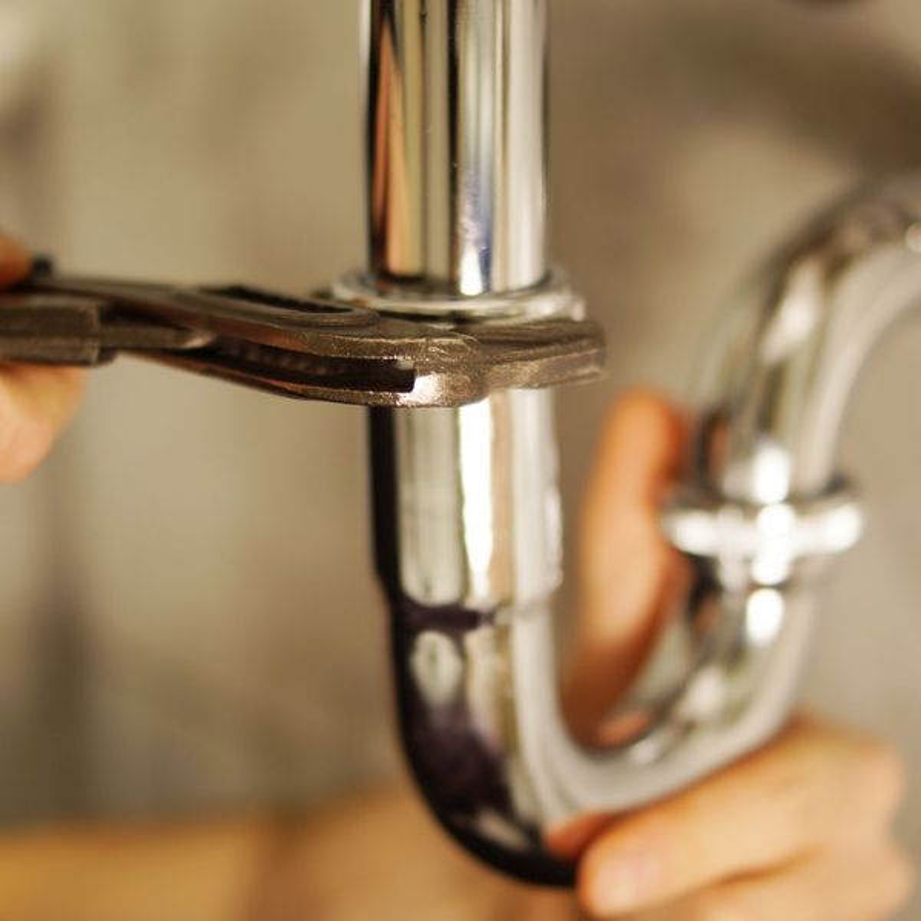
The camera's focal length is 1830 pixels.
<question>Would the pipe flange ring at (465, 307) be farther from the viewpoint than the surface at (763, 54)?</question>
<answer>no</answer>
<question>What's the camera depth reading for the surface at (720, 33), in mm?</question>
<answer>462</answer>
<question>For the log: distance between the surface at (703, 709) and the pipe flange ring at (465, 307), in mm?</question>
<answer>126</answer>
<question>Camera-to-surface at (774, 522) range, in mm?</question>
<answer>396</answer>
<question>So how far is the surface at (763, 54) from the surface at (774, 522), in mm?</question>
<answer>130</answer>
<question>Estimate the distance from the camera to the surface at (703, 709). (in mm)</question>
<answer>411</answer>
